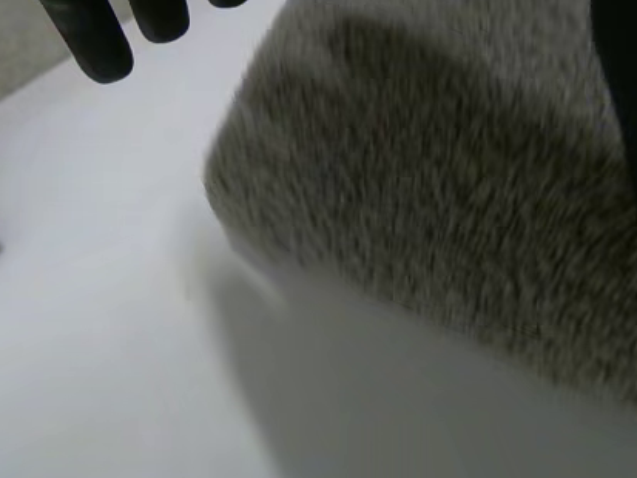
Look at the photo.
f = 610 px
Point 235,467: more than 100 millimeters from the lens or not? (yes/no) Yes.
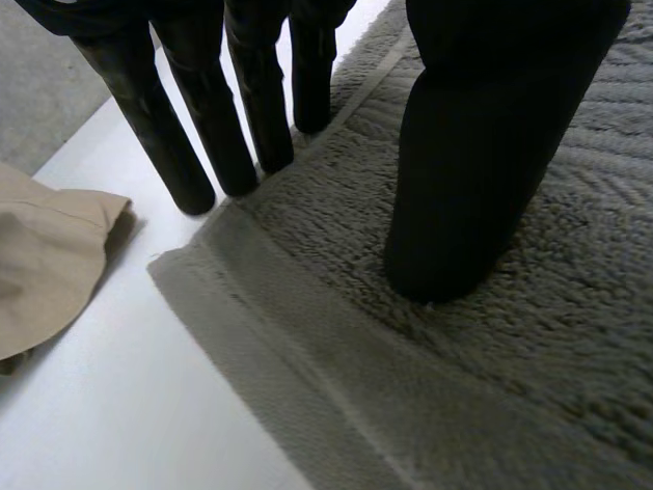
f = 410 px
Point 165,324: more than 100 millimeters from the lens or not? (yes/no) Yes.
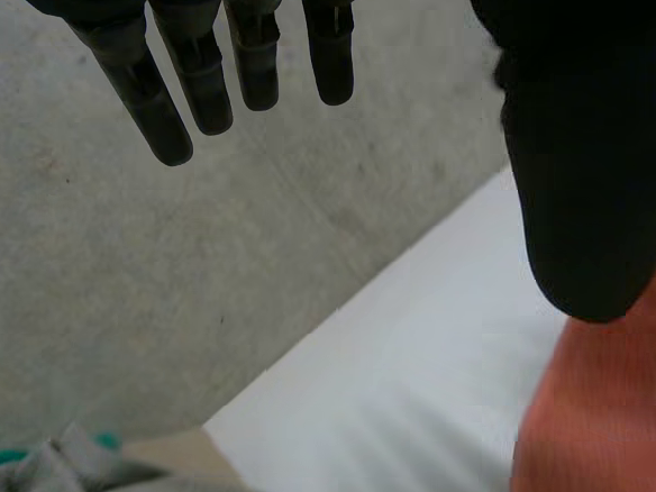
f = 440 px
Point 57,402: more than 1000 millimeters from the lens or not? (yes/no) No.
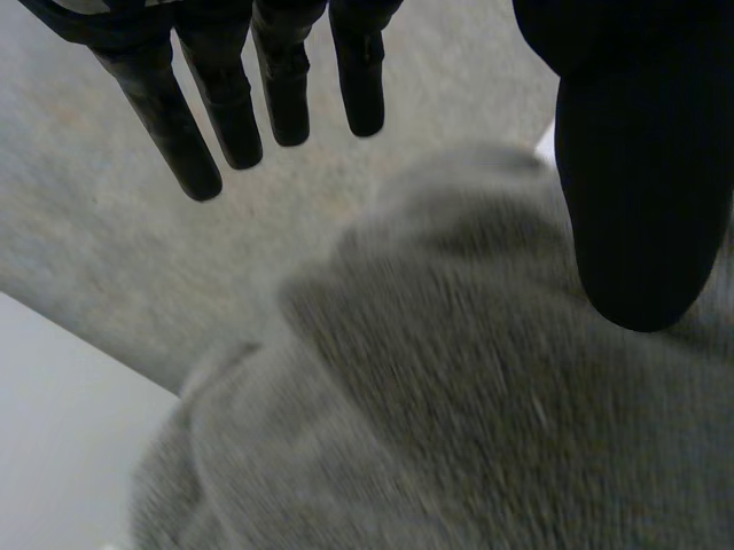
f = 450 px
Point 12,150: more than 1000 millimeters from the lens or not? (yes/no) No.
